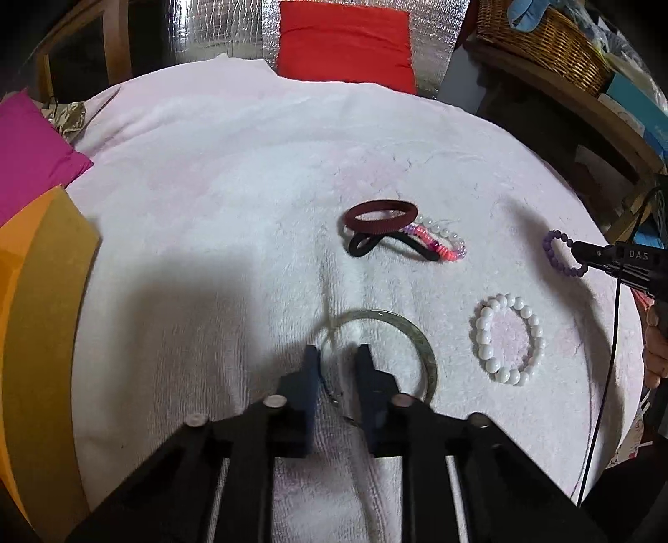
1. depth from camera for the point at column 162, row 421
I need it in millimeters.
96
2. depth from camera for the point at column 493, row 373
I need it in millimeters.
127
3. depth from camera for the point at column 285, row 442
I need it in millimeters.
68
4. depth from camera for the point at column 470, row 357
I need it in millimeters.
131
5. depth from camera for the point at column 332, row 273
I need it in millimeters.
153
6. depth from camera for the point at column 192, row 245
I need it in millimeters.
155
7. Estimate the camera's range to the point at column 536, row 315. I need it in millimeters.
152
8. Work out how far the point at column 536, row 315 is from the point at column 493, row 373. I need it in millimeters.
73
